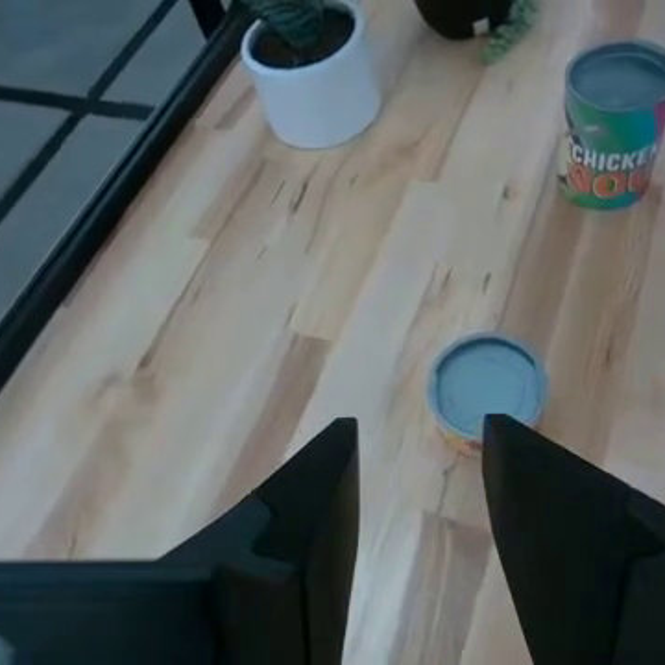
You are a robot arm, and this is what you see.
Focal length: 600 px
Judging from the image, the can at x=623, y=76 is about 10.1 cm long.
Width-wise, the can at x=623, y=76 comes in at 5.5 cm.
